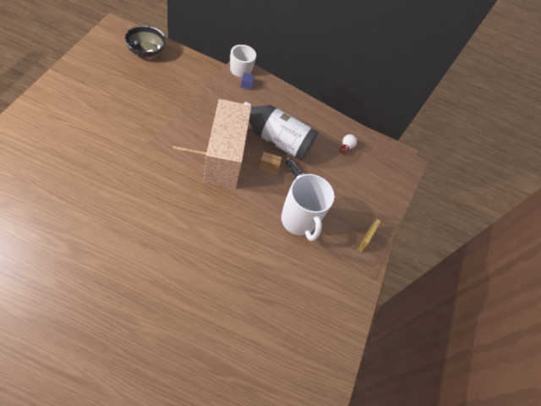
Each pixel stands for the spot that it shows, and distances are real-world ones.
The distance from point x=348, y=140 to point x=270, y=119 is 18.3 cm.
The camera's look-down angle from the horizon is 58°.
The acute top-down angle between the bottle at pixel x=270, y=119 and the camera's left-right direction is 30°.
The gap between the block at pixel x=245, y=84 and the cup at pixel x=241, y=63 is 0.7 cm.
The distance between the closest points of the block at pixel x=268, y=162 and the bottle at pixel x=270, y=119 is 2.4 cm.
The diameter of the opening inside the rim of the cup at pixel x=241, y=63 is 4.9 cm.
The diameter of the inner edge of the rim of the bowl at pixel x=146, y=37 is 8.3 cm.
